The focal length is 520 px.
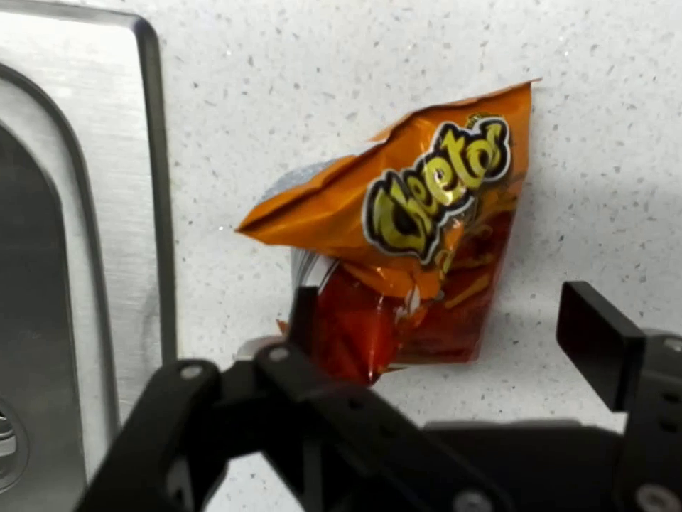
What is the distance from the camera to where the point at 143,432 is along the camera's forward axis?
0.306ft

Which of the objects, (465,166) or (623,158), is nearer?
(465,166)

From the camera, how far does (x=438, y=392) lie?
24.8 centimetres

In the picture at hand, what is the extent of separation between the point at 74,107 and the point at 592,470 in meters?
0.213

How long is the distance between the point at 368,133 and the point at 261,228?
7.4cm

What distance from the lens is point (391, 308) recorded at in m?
0.181

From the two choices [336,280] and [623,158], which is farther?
[623,158]

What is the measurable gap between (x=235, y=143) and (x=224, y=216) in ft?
0.104

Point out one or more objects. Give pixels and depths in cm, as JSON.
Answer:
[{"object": "packet", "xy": [396, 220], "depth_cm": 16.1}]

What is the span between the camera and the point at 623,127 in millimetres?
204

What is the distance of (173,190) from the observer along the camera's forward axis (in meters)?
0.219

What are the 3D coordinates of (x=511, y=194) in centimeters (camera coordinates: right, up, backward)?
(6.0, 2.2, -18.1)

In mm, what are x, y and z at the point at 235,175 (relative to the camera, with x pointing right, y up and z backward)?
(-44, 34, -216)

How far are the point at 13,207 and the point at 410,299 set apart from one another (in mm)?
185

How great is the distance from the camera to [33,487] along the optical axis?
0.332 meters

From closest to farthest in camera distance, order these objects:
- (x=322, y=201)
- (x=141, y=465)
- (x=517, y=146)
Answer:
1. (x=141, y=465)
2. (x=322, y=201)
3. (x=517, y=146)

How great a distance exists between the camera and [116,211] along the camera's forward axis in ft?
0.724

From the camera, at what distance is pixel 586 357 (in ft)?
0.482
